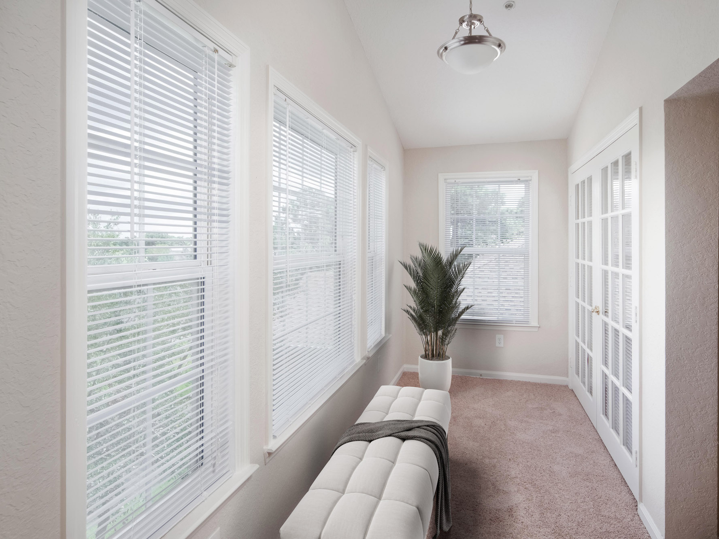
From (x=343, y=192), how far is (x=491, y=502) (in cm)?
194

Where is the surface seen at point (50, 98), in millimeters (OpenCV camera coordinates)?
(-600, -333, 829)

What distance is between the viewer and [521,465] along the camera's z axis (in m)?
2.55

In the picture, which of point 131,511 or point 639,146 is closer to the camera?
point 131,511

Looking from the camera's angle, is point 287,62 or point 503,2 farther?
point 503,2

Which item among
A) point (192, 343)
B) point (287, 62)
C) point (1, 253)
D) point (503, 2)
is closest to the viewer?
point (1, 253)

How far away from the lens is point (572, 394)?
145 inches

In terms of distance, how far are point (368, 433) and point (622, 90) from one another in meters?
2.35

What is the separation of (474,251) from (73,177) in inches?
148

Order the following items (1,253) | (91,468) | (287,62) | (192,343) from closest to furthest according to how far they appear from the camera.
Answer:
(1,253) → (91,468) → (192,343) → (287,62)

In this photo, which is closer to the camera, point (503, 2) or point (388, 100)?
point (503, 2)

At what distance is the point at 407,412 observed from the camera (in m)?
2.21

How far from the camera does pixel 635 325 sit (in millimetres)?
2113

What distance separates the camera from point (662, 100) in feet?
5.90

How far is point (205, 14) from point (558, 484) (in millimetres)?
2797

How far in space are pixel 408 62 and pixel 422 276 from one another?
165 cm

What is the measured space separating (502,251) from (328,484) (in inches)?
125

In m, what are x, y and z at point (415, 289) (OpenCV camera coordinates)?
(0.48, 0.17, 3.51)

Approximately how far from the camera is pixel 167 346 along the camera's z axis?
1.17 metres

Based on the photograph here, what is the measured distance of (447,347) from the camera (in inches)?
169

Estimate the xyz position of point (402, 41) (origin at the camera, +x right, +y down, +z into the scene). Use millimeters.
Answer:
(296, -1567, 2830)

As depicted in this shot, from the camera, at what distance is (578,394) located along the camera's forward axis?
355 centimetres

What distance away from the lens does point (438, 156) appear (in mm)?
4225
